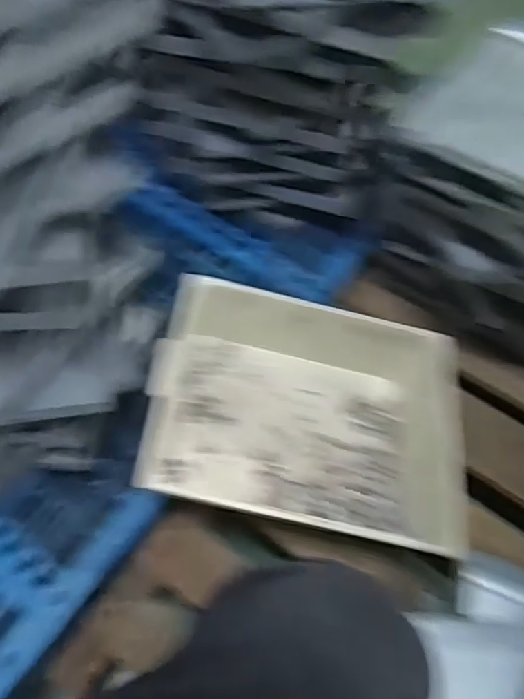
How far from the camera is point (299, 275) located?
0.920 meters

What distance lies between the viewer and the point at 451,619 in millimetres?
501

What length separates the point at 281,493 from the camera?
2.343ft

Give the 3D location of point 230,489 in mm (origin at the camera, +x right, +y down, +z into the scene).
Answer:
(-40, 174, 705)

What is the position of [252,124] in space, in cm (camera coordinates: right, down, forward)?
(-1.4, -34.1, 79.6)

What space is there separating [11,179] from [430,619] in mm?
506

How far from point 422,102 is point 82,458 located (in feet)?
2.034

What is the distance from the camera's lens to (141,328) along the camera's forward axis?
75.9 centimetres

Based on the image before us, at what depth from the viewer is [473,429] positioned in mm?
827

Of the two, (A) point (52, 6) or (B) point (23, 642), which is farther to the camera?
(B) point (23, 642)

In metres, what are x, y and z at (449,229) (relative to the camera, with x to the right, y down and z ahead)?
(0.248, -0.161, 0.733)

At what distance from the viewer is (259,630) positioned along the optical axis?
44.1cm

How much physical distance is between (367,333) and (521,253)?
0.212 meters

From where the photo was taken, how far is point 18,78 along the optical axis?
356 millimetres

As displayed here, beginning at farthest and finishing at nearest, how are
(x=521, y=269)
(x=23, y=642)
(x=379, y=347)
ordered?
(x=379, y=347) > (x=521, y=269) > (x=23, y=642)

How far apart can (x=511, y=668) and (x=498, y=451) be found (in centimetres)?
38.2

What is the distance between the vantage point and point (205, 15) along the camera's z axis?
645 mm

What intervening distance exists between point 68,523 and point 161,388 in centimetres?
21.5

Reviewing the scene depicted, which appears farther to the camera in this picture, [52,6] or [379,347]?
[379,347]

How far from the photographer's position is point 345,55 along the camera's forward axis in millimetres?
684

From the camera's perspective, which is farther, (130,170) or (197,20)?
(130,170)

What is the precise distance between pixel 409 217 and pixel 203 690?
623 millimetres

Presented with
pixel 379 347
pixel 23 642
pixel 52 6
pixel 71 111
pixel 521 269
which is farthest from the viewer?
pixel 379 347
